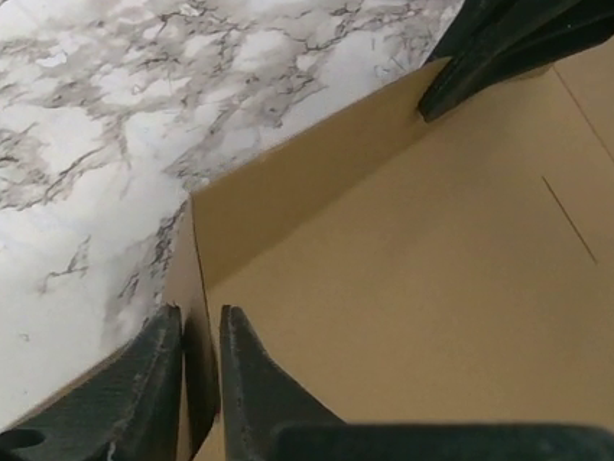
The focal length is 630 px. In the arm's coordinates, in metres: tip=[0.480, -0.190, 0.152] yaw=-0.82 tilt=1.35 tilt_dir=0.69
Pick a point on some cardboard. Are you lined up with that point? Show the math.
Cardboard: at (461, 259)
Where the gripper would land if lowered vertically: (200, 320)
Offset right in the image ≈ 0.147 m
Offset up in the image ≈ 0.075 m
Image right, in the arm's axes = (cos(yaw), sin(yaw)) = (cos(-0.82), sin(-0.82)) = (0.682, -0.731)
Image up, in the arm's axes = (-sin(yaw), cos(yaw)) = (0.731, 0.682)
Move = offset right · image right + offset up · image up = 0.147 · (0.682, -0.731) + 0.075 · (0.731, 0.682) = (0.155, -0.056) m
New position = tip + move = (0.480, -0.190) + (0.155, -0.056) = (0.635, -0.246) m
Length of the move = √(0.155² + (-0.056)²) = 0.165 m
Lined up (within 0.02 m)? 0.165 ≥ 0.02, so no
